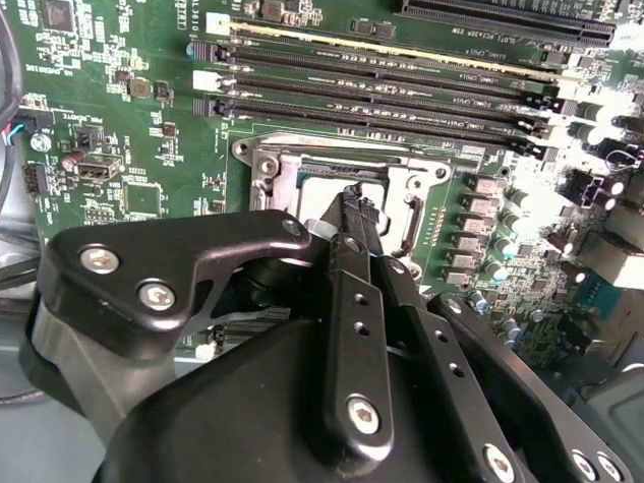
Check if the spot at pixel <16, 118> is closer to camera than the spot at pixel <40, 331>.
no
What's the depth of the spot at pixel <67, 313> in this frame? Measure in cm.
6.7
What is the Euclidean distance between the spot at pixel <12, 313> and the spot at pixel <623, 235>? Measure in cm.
33.4
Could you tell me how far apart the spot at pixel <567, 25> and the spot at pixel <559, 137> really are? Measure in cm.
4.4
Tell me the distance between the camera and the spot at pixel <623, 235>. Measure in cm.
20.0
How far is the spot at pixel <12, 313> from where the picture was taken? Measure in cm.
23.0
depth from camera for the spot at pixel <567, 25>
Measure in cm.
16.0
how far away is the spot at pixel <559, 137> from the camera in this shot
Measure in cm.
17.1
